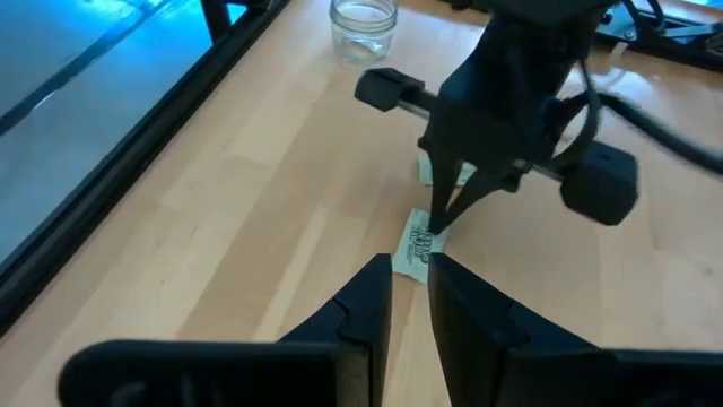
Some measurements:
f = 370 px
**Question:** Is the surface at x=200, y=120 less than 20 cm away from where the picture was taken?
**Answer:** No

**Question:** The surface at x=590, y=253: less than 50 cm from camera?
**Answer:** Yes

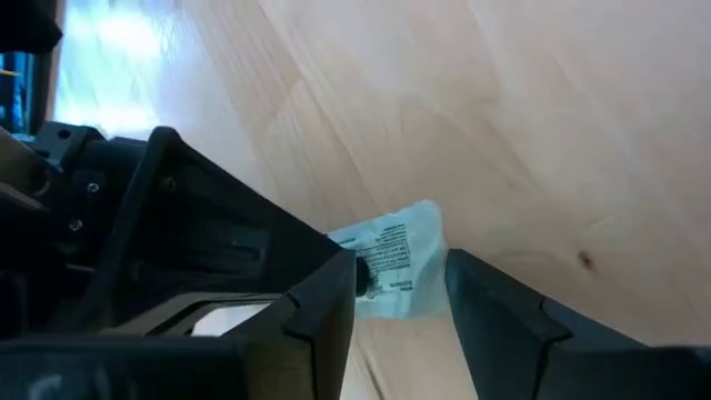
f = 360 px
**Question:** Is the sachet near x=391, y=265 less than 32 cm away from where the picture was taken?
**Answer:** Yes

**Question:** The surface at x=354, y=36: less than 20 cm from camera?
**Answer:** Yes

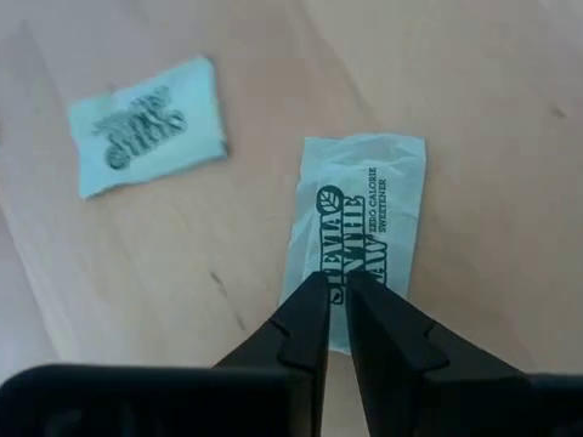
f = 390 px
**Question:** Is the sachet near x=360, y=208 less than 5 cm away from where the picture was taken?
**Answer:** No

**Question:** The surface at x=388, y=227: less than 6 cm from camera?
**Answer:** No

